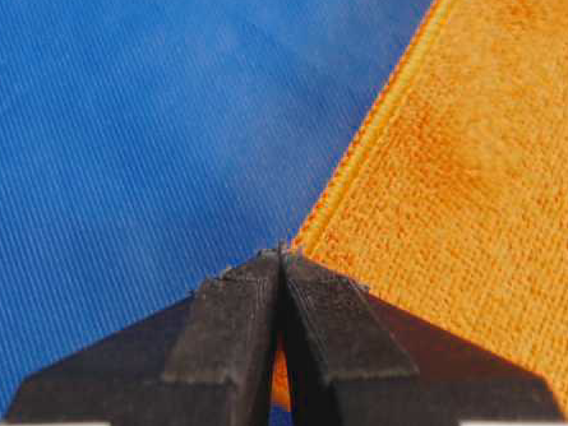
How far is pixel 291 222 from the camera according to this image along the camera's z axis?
199 mm

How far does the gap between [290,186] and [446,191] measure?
0.125 feet

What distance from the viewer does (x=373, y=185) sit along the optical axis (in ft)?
0.653

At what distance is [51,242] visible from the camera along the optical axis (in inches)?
7.70

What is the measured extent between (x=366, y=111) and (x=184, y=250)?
60mm

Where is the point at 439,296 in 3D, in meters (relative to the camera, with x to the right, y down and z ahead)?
(0.037, 0.020, 0.192)

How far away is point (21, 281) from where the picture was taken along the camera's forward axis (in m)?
0.191

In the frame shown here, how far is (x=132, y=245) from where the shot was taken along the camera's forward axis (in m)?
0.197

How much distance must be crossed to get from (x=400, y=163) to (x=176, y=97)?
60mm

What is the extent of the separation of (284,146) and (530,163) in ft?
0.202

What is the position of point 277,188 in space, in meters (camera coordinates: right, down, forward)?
(-0.002, -0.006, 0.203)

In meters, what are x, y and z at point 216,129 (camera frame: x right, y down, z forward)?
(-0.017, -0.022, 0.210)

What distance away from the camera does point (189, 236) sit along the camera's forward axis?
199 millimetres

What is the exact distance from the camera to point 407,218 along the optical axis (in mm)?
197

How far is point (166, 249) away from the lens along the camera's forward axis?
197 mm

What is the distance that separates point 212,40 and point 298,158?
0.138ft

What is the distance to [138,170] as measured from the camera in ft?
0.675

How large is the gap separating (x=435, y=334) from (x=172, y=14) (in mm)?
155
